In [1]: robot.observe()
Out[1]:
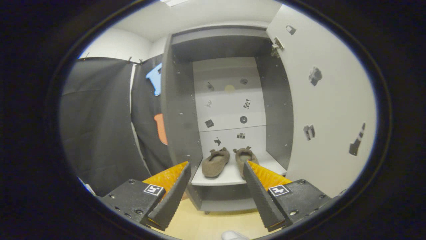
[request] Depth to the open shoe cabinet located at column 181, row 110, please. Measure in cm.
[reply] 35.1
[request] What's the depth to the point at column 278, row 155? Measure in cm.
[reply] 36.5
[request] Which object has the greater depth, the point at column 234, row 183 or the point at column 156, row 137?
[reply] point at column 156, row 137
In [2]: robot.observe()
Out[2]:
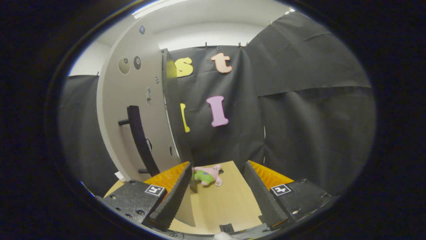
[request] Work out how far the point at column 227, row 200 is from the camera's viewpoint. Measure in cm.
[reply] 43.0
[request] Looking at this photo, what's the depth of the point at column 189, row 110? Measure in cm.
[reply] 91.8
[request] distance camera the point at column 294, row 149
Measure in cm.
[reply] 57.9
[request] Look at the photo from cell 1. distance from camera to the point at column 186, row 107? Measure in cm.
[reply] 40.2
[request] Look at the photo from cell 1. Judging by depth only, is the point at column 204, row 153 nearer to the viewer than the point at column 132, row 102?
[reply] Yes.
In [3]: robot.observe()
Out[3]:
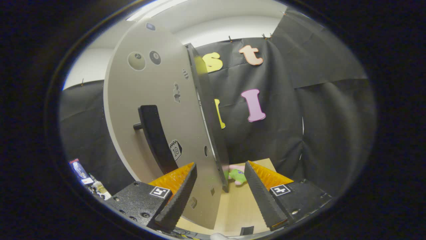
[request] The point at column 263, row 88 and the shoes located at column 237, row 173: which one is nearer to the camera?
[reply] shoes located at column 237, row 173
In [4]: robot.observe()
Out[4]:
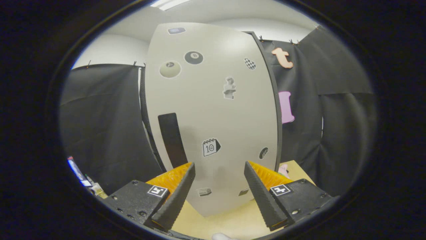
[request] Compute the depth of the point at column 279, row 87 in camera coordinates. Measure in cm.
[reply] 72.7
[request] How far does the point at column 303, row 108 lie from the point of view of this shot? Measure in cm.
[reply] 67.5
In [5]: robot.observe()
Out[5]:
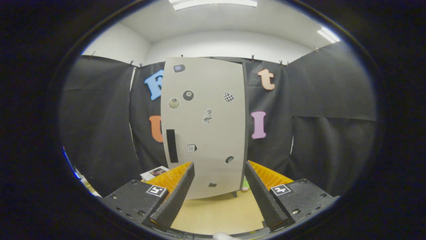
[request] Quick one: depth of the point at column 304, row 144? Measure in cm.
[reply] 72.0
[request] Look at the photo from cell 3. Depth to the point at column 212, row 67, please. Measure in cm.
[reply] 86.7
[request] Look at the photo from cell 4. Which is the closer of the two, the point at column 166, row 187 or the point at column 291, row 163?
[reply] point at column 166, row 187
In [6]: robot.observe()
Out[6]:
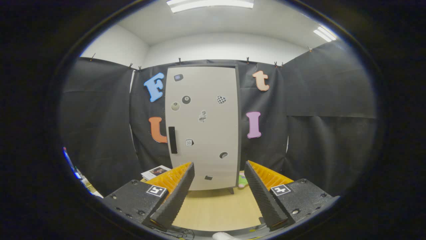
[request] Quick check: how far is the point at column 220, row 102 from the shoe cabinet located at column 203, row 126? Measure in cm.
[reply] 12.8
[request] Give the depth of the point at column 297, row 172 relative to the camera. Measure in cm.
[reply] 71.5
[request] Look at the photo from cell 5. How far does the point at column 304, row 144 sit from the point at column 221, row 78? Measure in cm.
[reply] 98.2
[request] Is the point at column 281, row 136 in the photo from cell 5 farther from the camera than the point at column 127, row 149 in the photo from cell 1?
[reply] Yes.
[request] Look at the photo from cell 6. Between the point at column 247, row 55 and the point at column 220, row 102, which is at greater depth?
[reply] point at column 247, row 55
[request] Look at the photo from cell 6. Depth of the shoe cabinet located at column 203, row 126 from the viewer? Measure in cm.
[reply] 41.6
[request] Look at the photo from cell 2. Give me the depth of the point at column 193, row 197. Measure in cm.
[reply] 48.9
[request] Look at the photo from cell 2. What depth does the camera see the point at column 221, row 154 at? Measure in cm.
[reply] 96.1
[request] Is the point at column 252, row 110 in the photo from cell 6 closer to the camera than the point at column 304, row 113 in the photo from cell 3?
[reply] No.
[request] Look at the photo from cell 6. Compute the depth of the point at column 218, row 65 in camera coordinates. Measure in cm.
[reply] 40.7
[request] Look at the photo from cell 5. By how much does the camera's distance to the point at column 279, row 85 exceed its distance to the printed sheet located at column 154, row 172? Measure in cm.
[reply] 24.6
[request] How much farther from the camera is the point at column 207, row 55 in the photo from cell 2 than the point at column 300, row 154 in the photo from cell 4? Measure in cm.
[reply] 16.5
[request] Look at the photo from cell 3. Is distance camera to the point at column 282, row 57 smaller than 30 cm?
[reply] No.
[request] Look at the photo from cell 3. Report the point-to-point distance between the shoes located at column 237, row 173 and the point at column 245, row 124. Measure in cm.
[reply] 45.2
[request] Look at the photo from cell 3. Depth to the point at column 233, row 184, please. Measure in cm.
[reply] 60.7
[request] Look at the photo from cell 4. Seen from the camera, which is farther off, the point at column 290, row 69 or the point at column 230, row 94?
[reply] point at column 290, row 69
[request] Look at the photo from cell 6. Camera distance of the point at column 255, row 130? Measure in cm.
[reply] 100.3
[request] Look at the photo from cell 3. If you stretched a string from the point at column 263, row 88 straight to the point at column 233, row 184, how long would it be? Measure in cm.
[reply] 85.6
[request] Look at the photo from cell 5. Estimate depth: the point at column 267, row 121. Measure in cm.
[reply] 94.1
